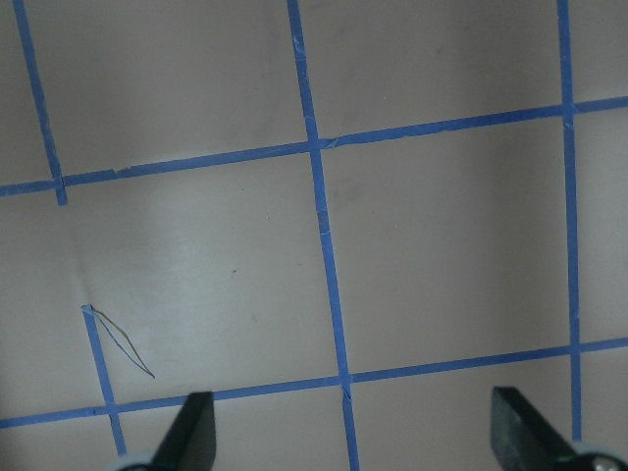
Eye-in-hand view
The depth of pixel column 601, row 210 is 44.1 centimeters.
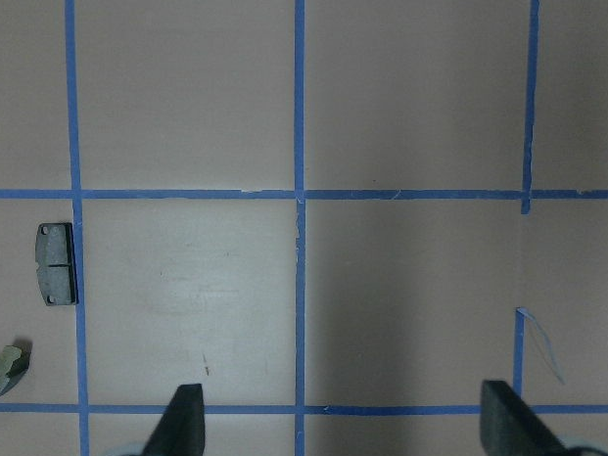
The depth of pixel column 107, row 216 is 49.0 centimeters.
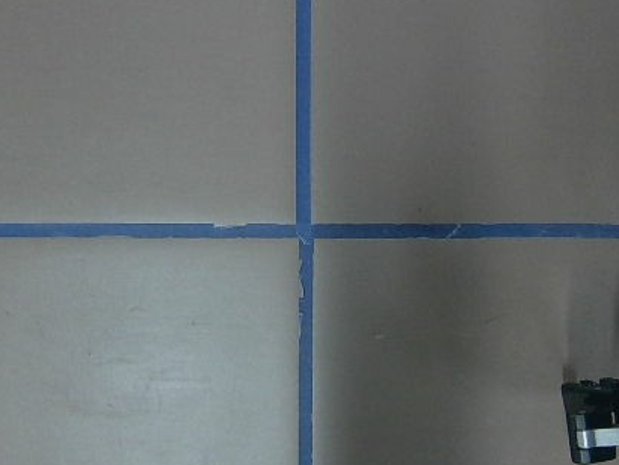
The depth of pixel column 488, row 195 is 48.7 centimeters.
